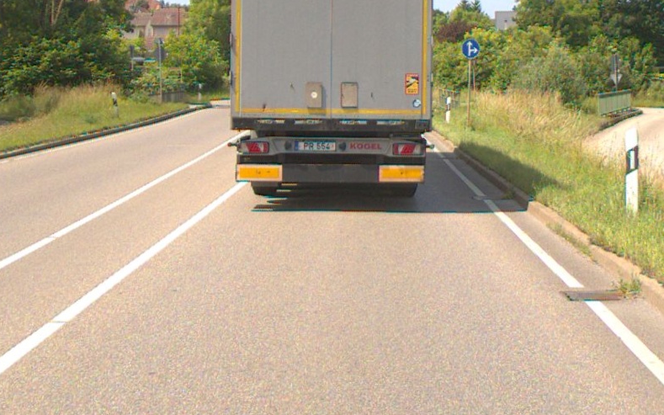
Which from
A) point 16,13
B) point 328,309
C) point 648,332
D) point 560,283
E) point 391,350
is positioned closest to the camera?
point 391,350

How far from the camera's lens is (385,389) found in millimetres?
7178

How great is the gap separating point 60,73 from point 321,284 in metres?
54.0

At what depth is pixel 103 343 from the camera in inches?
330

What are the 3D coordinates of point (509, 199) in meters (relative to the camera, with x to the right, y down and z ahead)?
(2.54, -0.12, 19.46)

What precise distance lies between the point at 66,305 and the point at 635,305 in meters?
4.09

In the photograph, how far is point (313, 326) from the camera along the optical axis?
29.9ft

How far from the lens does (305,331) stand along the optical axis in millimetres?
8892

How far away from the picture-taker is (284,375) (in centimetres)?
758

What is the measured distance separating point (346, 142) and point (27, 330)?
11308 mm

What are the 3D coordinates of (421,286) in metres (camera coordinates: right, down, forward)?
(0.71, 0.60, 10.85)

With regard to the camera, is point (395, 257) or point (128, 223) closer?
point (395, 257)

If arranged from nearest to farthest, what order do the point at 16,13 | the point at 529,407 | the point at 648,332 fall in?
the point at 529,407
the point at 648,332
the point at 16,13

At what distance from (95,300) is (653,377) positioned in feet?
14.6

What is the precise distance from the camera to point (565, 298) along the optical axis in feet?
33.6

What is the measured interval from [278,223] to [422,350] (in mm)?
8060

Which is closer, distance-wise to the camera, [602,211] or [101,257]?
[101,257]

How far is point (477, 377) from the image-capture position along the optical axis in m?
7.42

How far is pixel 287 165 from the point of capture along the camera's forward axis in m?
17.6

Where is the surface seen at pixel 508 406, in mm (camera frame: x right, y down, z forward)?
(887, 944, 6874)

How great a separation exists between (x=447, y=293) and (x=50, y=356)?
11.9ft

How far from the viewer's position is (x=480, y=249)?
44.5ft
